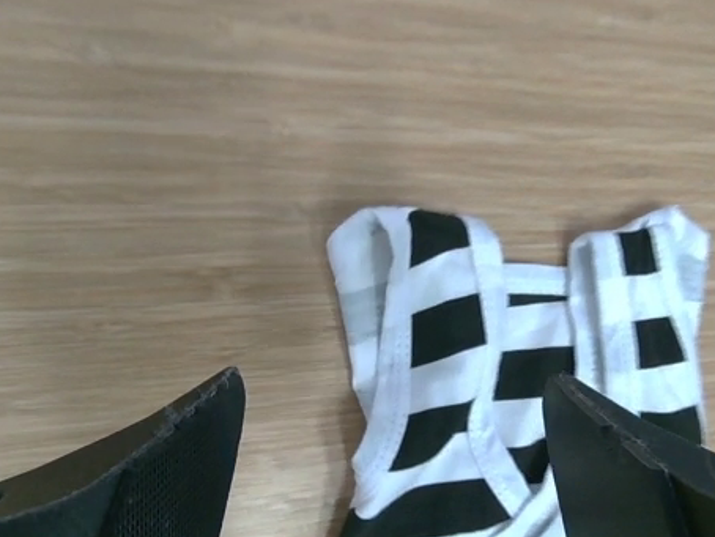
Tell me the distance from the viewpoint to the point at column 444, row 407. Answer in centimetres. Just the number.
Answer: 22.2
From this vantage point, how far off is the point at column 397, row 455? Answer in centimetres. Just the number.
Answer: 21.4
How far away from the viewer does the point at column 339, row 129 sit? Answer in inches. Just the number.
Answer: 9.1
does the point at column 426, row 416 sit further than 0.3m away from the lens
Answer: Nope.
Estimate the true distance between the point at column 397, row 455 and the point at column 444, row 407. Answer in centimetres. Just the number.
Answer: 2.5
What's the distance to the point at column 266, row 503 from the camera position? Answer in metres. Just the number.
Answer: 0.221
